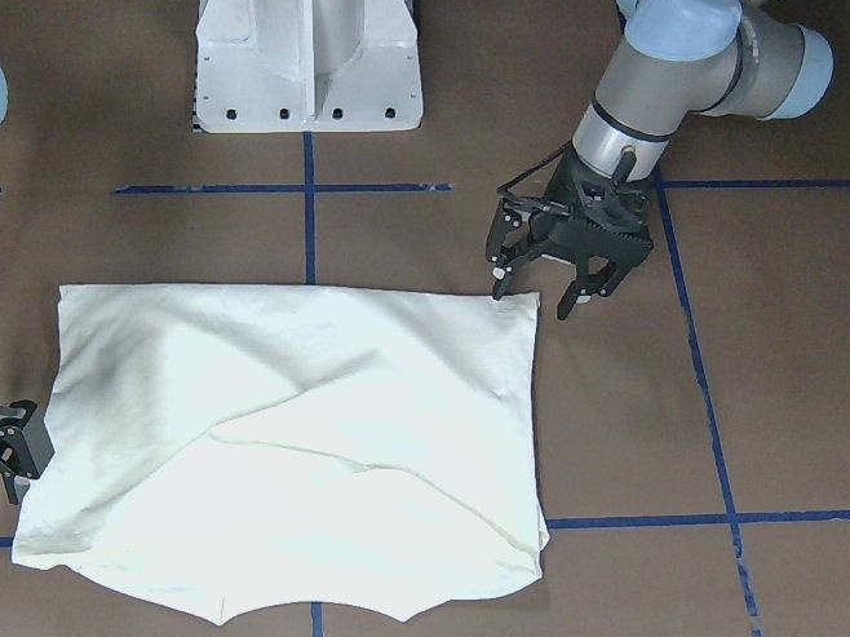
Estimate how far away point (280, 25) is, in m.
0.992
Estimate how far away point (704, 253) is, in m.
0.987
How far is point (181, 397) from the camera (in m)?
0.866
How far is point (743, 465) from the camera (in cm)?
88.1
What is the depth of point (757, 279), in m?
0.972
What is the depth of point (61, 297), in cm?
91.3
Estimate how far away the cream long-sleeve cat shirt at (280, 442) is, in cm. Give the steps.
Opposite edges: (280, 283), (280, 602)
Actual size ≈ 32.3 cm
Size in the image = 602 − 283 = 319 px
Focal length ≈ 890 px
Distance from the camera = focal length × actual size / size in the image = 890 × 32.3 / 319 = 90.1 cm
